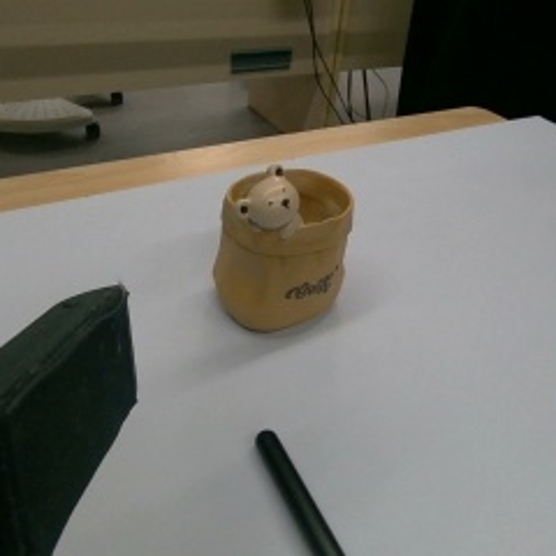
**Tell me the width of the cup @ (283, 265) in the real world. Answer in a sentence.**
I'd say 0.075 meters.

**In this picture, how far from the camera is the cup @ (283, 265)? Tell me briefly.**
About 0.287 meters from the camera.

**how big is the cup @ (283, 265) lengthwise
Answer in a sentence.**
My estimate is 0.105 meters.

